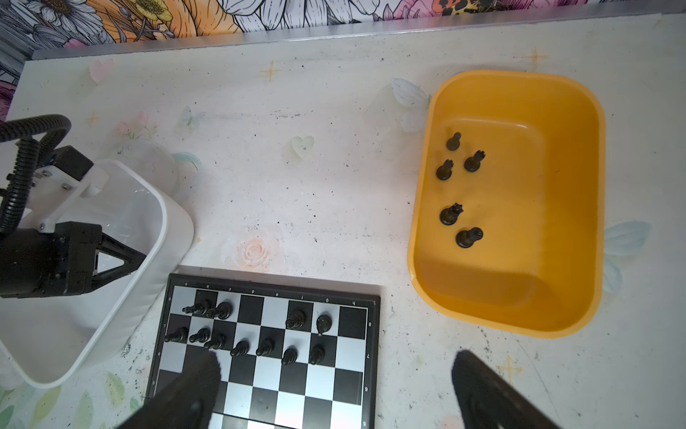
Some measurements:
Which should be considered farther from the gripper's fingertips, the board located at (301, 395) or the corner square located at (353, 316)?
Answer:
board
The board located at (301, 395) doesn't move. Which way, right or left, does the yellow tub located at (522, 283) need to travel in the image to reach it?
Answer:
left
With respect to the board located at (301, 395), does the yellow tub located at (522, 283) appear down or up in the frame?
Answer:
up
